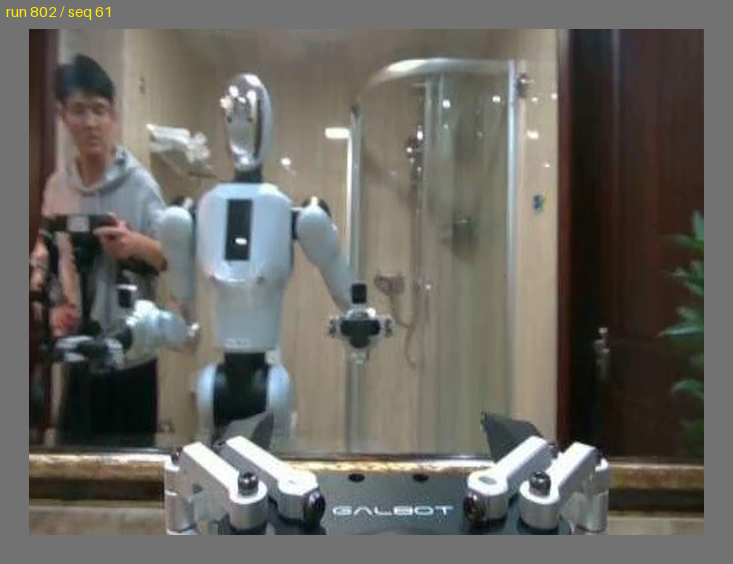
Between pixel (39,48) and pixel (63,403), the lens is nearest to pixel (63,403).
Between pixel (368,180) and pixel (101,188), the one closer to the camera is pixel (101,188).
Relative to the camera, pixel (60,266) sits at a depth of 1.15 m.
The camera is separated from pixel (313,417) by 2.11 m.
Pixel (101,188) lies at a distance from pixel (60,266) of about 0.20 m.
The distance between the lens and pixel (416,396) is 2.01 m.
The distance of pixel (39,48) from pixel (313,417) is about 1.55 m.
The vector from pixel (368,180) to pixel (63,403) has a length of 1.46 m.
